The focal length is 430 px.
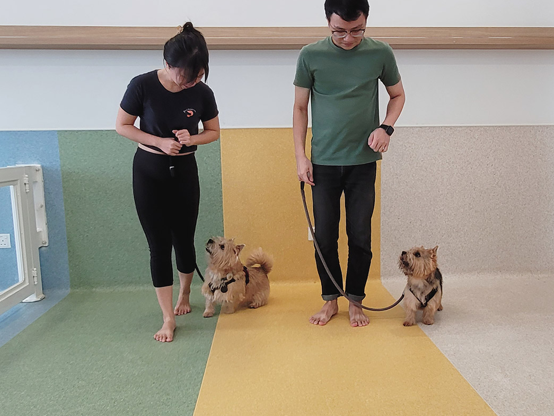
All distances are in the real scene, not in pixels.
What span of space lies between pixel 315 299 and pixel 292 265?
0.31 metres

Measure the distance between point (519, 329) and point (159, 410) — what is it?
156 cm

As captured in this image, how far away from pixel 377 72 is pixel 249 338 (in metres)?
1.27

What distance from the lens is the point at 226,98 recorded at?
251cm

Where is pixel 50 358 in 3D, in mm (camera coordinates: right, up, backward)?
(-904, -601, -1730)

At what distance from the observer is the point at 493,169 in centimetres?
265

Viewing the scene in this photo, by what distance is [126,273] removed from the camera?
8.54 feet

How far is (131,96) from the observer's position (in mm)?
1711

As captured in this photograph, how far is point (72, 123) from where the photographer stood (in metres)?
2.49

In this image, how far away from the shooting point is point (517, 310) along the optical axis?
2.16 m

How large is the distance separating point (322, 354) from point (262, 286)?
2.09ft

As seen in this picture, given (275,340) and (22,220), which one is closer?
(275,340)

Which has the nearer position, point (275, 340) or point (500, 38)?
point (275, 340)

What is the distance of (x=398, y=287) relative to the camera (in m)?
2.55

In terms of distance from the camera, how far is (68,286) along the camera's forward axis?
260cm

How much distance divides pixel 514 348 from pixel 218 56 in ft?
6.75

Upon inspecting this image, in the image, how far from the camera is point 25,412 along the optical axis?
137 cm

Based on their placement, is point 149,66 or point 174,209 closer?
point 174,209

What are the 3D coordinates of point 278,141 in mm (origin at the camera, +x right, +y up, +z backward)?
(9, 387, -2533)

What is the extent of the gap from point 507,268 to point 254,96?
189 cm

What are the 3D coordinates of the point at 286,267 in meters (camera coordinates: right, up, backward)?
(0.05, -0.36, -2.65)
